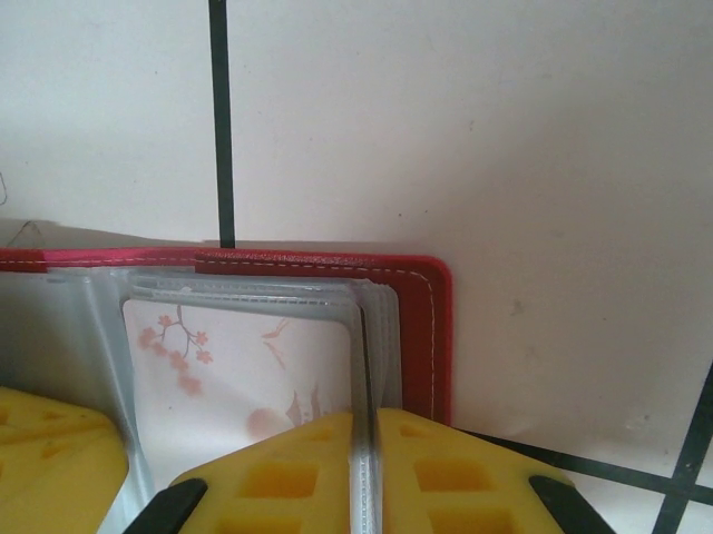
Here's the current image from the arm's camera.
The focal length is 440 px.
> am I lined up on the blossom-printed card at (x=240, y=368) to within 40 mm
Yes
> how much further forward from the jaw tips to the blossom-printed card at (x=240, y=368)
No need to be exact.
Approx. 0.01 m
